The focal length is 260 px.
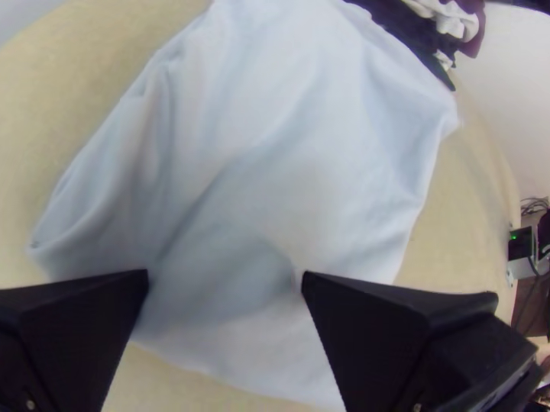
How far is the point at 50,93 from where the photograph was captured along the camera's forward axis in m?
0.114

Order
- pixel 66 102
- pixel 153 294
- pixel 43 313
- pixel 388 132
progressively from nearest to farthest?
pixel 43 313, pixel 153 294, pixel 66 102, pixel 388 132

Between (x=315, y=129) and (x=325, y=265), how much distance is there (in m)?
0.073

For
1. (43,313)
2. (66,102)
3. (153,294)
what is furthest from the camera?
(66,102)

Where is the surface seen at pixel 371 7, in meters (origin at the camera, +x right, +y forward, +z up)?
(0.142, 0.256, 0.255)

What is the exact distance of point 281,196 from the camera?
0.410ft

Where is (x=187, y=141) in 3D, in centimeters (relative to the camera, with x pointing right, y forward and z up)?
(-3.7, 10.8, 2.8)

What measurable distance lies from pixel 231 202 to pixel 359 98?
117 mm

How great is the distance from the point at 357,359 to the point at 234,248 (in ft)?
0.221

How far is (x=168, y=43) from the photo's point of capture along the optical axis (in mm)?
157

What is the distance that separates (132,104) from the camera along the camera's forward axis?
0.098 metres

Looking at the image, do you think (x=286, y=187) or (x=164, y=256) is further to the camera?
(x=286, y=187)

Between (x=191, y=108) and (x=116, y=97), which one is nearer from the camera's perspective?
(x=191, y=108)

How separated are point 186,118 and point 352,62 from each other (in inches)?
5.22

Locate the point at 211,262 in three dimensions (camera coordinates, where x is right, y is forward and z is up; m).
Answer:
(-0.026, 0.106, -0.023)

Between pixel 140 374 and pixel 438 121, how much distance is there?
10.38 inches

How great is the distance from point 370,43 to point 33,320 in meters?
0.251

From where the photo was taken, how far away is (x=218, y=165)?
11.4cm

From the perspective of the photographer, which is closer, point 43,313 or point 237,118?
point 43,313

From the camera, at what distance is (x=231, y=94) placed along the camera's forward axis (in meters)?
0.122

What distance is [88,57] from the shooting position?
13.0 centimetres

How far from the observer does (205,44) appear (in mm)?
123

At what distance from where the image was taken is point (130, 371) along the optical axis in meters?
0.098
